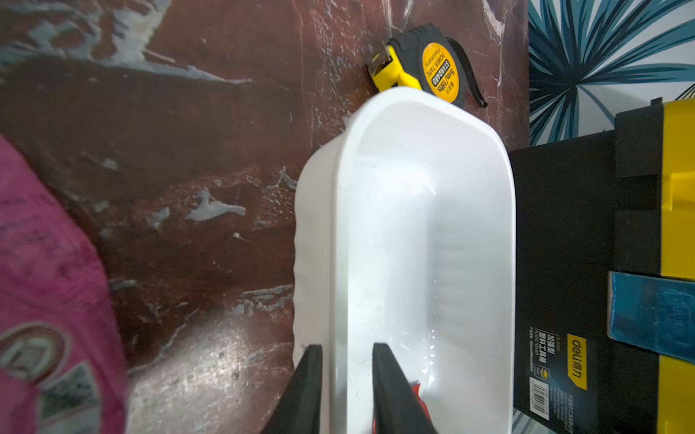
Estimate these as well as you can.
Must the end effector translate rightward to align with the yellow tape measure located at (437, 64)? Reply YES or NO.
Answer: YES
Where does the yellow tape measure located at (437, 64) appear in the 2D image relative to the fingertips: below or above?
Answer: Above
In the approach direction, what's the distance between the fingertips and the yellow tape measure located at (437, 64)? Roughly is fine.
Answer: Approximately 14 cm
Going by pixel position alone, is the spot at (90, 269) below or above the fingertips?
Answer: Above
